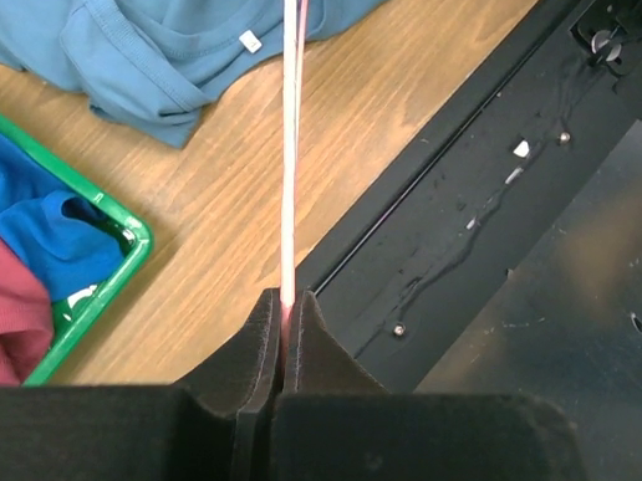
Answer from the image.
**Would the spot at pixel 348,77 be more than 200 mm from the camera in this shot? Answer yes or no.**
yes

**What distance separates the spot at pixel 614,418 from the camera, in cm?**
approximately 48.2 cm

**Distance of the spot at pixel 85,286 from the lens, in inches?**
approximately 15.2 in

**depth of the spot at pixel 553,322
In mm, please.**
approximately 469 mm

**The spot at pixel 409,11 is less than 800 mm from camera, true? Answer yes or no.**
yes

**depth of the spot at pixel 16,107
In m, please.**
approximately 0.385 m

